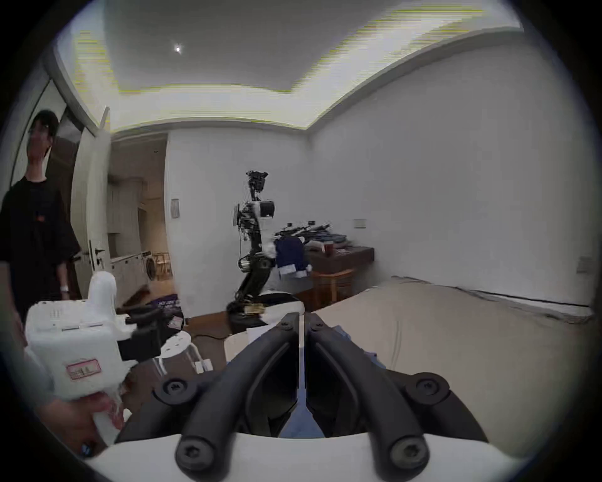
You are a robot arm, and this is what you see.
Give me the range from the camera to the point at [326, 135]. Round it.
It's roughly 2.0 meters from the lens.

Can you tell me which is farther away, the point at [304, 240] or the point at [207, 214]?
The farther one is the point at [207, 214].

How far does the point at [224, 311] sit from the point at [393, 165]? Round it.
Somewhere around 2.4 meters.

